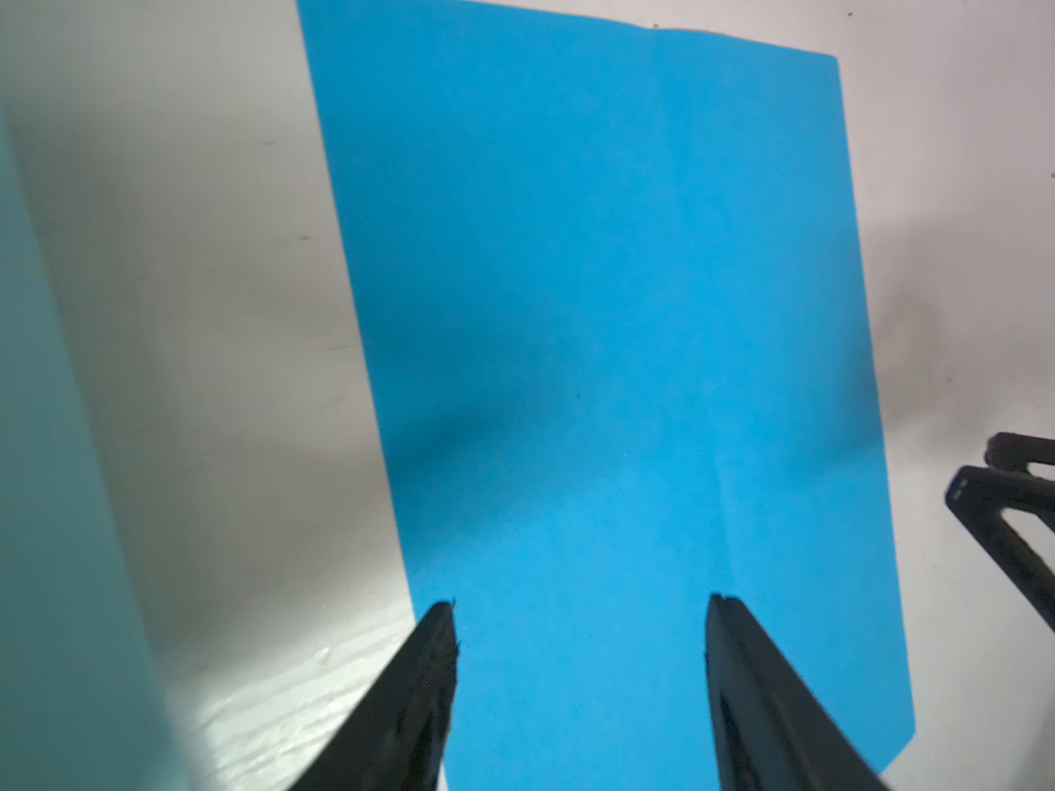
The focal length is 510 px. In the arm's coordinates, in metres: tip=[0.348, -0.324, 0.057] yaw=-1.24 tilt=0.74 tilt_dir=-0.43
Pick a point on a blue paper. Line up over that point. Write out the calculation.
Blue paper: at (596, 192)
Spot straight below the gripper: (496, 545)
Offset right in the picture ≈ 0.031 m
Offset up in the picture ≈ 0.094 m
Picture right, in the arm's axes = (cos(yaw), sin(yaw)) = (cos(-1.24), sin(-1.24)) = (0.325, -0.946)
Picture up, in the arm's axes = (-sin(yaw), cos(yaw)) = (0.946, 0.325)
Move = offset right × picture right + offset up × picture up = 0.031 × (0.325, -0.946) + 0.094 × (0.946, 0.325) = (0.099, 0.001) m
Target = tip + move = (0.348, -0.324) + (0.099, 0.001) = (0.447, -0.323) m
Distance to move = √(0.099² + 0.001²) = 0.099 m
Lined up before the move (within 0.02 m)? 0.099 ≥ 0.02, so no
